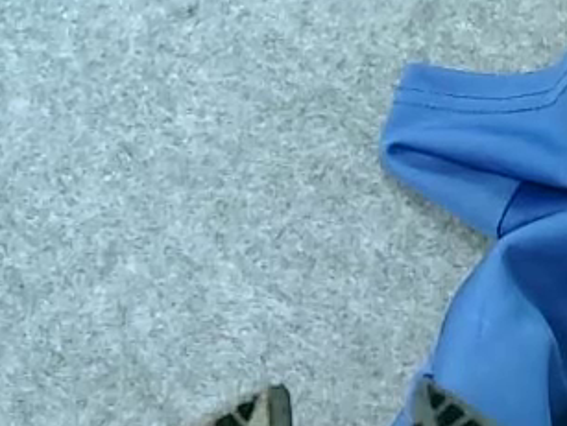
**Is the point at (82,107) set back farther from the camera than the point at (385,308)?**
Yes

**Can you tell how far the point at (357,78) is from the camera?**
34.3 centimeters, roughly.

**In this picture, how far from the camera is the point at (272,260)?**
Maybe 32.1 centimeters.

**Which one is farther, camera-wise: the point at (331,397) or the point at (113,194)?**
The point at (113,194) sits farther back.

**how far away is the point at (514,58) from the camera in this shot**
Looks like 33.3 centimeters.

